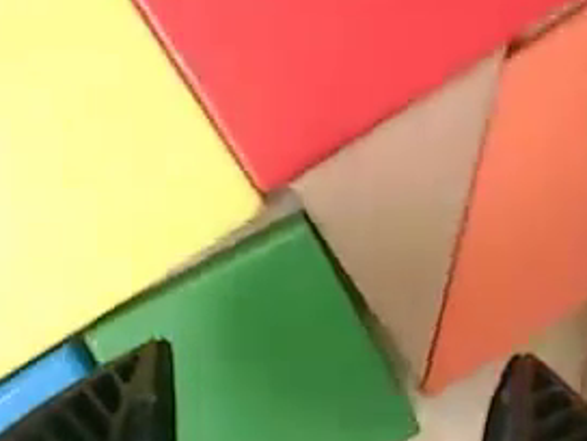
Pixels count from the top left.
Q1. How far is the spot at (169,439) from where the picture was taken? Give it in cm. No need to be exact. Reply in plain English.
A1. It's about 12 centimetres away.

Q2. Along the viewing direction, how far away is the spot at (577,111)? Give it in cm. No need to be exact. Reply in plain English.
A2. I'd estimate 14 centimetres.

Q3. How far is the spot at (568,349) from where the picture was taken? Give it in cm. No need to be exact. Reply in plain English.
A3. Around 15 centimetres.

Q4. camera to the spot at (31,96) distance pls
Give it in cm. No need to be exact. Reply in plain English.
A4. Roughly 13 centimetres.

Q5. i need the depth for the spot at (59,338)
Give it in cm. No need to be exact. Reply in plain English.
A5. Somewhere near 14 centimetres.

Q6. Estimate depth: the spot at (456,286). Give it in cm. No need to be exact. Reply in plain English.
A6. Approximately 14 centimetres.

